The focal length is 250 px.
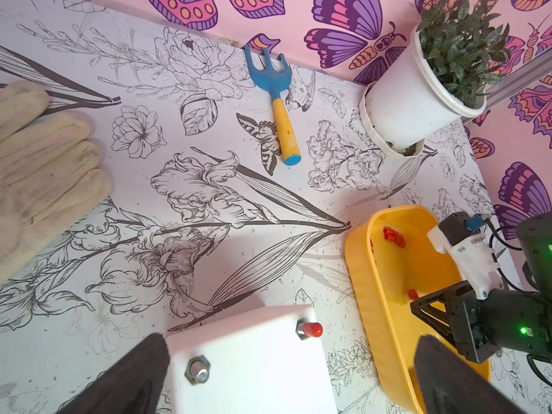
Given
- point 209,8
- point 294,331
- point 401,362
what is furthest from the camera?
point 209,8

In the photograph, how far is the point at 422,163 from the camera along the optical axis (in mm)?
524

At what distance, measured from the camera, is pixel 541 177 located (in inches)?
21.84

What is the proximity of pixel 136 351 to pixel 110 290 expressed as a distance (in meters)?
0.201

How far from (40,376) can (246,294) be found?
177 mm

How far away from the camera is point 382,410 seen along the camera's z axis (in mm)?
319

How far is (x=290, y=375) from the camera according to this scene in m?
0.185

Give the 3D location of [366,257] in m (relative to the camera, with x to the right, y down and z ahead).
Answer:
(0.114, 0.059, 0.315)

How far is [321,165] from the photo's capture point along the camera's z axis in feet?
1.336

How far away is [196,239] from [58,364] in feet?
0.475

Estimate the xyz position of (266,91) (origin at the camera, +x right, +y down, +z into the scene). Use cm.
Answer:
(-1.4, -17.3, 40.8)

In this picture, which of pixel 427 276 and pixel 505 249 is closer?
pixel 427 276

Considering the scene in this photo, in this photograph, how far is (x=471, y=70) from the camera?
36.0 centimetres

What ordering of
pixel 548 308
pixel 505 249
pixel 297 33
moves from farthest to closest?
pixel 505 249
pixel 297 33
pixel 548 308

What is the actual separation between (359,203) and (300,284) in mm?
170

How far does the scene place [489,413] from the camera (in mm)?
59

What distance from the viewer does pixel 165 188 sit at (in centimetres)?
30.0

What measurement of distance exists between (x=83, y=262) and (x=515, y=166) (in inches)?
34.11

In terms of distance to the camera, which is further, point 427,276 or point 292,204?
point 427,276

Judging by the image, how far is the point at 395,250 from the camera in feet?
1.348

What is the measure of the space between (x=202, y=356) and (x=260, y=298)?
14.0 centimetres

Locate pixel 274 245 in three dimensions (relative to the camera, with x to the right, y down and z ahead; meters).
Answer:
(-0.001, 0.046, 0.332)
